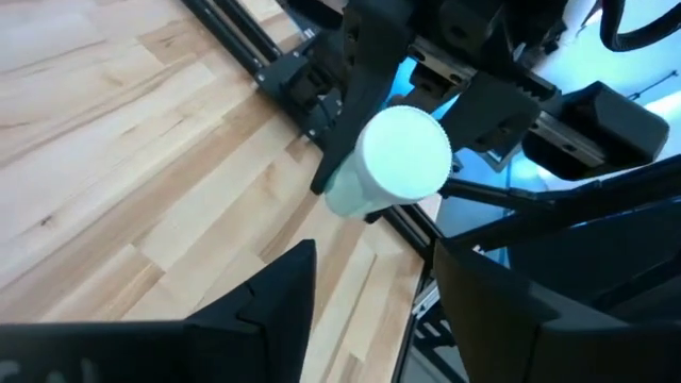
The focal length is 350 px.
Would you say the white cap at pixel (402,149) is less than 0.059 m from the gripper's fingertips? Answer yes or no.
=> yes
